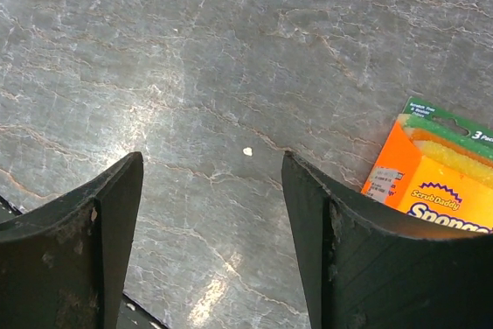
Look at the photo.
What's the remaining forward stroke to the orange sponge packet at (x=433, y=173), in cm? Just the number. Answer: 1.3
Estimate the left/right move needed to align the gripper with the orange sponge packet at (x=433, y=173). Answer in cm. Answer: 12.2 to the right
